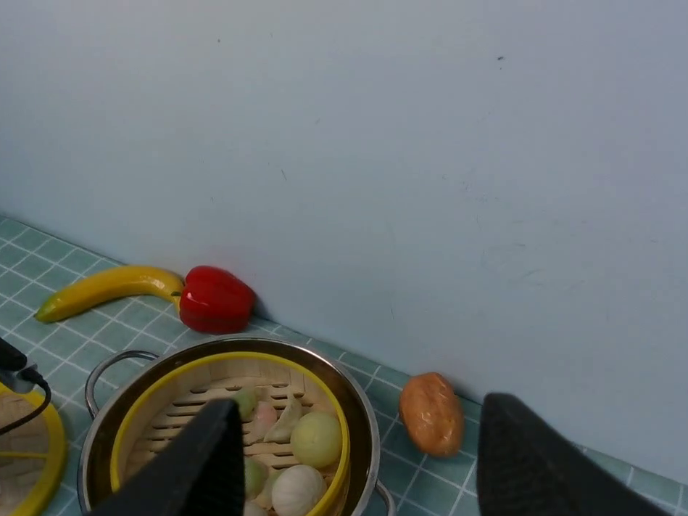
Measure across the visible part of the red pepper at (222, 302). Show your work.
True size ~ 8.6 cm
Edge pixels: (181, 292), (250, 310)
Size in the image = sqrt((250 - 181)**2 + (310 - 292)**2) = 71 px
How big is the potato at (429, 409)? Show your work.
True size ~ 8.9 cm
Edge pixels: (415, 376), (450, 456)
Size in the image = sqrt((450 - 415)**2 + (456 - 376)**2) = 87 px
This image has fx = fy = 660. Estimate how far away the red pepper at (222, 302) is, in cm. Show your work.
Depth = focal length * true size / size in the image = 660 * 8.6 / 71 = 79.9 cm
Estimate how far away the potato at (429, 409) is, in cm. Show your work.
Depth = focal length * true size / size in the image = 660 * 8.9 / 87 = 67.5 cm
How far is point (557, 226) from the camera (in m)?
0.55
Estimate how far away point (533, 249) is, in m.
0.58
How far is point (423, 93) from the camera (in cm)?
53.4
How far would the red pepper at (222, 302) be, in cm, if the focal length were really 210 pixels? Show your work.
Depth = focal length * true size / size in the image = 210 * 8.6 / 71 = 25.4 cm
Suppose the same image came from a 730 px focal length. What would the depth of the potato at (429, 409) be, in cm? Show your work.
Depth = focal length * true size / size in the image = 730 * 8.9 / 87 = 74.7 cm
